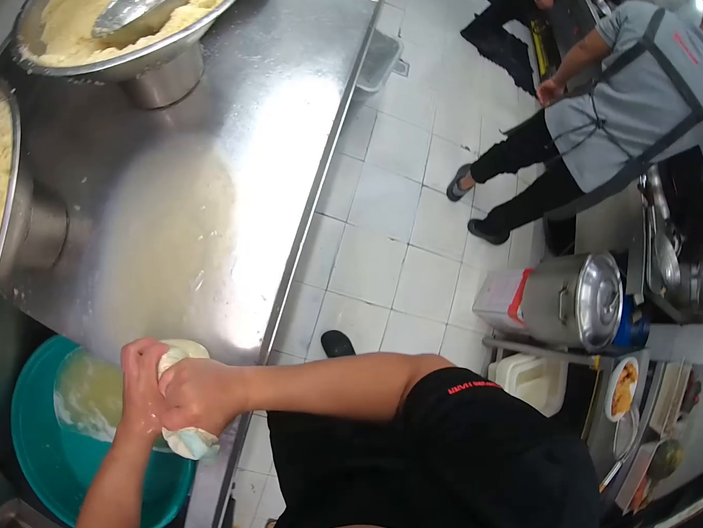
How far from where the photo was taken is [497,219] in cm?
143.8

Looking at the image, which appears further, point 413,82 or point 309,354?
point 413,82

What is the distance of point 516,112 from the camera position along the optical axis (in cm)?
178.4

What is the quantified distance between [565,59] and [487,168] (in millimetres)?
567

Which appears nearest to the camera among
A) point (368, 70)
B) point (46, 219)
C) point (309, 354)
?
point (46, 219)

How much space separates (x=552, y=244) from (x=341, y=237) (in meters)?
1.297

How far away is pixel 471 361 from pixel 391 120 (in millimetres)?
1312

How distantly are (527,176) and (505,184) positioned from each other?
0.288m

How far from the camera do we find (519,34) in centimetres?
182.2

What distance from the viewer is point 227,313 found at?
0.437m

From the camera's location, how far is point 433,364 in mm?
368

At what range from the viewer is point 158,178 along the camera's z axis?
420 mm

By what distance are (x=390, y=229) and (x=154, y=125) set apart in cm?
113.2

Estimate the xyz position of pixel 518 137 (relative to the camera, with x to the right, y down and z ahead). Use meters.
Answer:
(0.663, -0.478, 1.058)

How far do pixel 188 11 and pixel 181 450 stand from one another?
513 mm

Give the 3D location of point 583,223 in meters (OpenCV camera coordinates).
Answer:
(1.077, -0.168, 1.184)

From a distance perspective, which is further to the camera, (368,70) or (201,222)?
(368,70)

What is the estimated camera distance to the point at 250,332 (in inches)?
17.45

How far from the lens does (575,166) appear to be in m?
0.743

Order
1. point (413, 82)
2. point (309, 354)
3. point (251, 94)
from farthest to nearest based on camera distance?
point (413, 82)
point (309, 354)
point (251, 94)

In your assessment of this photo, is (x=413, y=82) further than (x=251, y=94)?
Yes

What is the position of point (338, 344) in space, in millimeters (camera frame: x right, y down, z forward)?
(-51, 336, 1314)

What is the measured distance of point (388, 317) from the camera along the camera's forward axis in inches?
55.59
